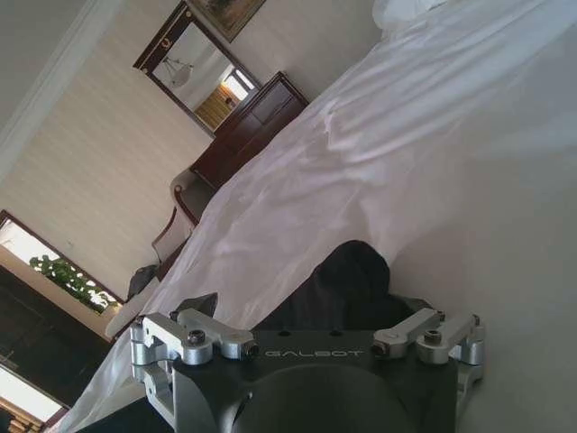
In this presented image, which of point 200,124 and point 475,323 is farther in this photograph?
point 200,124

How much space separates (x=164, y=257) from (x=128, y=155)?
1.153 metres

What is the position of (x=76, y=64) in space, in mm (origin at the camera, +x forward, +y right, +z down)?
(3322, -1983, -1475)

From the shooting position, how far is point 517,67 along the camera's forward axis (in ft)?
0.912

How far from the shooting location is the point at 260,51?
3212 millimetres

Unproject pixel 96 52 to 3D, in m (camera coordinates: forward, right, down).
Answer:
(3.299, -1.782, -1.575)

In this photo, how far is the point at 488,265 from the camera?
166 millimetres

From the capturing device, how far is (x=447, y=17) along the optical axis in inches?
23.11

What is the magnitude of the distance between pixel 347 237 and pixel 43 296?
5.384 metres

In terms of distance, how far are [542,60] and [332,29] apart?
3.265 metres

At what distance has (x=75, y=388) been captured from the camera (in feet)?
13.613

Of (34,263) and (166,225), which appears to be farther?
(34,263)

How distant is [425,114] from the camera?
1.237 ft

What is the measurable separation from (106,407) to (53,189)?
416.7 centimetres

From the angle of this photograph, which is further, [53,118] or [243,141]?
[53,118]

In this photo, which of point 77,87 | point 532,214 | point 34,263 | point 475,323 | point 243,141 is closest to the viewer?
point 475,323

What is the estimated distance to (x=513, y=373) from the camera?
0.128 m

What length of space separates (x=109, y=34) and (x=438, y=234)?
387.8cm

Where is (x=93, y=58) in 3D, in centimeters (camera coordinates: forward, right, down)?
(331.8, -181.8, -153.3)

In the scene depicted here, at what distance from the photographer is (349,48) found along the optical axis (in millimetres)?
3151

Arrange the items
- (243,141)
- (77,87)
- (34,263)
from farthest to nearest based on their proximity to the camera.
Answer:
1. (34,263)
2. (77,87)
3. (243,141)

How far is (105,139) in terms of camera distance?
3.608 m

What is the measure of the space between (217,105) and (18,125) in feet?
6.705
